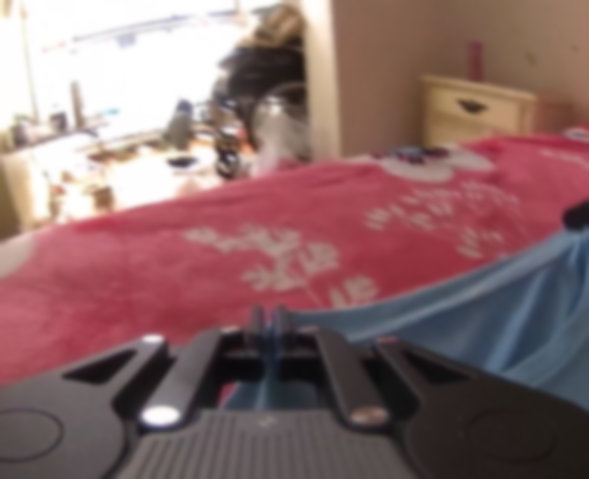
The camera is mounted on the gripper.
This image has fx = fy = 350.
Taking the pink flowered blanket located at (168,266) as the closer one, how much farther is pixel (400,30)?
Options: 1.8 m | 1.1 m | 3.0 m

1.1 m

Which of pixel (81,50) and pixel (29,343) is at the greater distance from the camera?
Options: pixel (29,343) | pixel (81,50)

pixel (81,50)

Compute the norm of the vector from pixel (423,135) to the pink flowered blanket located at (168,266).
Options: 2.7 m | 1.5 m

1.5 m

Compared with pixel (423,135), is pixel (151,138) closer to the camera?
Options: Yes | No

No

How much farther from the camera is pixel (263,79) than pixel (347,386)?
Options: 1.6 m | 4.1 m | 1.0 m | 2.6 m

1.6 m

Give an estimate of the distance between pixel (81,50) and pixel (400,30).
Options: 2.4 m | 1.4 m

2.4 m

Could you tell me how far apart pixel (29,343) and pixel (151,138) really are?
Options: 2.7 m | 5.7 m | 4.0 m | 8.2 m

2.7 m

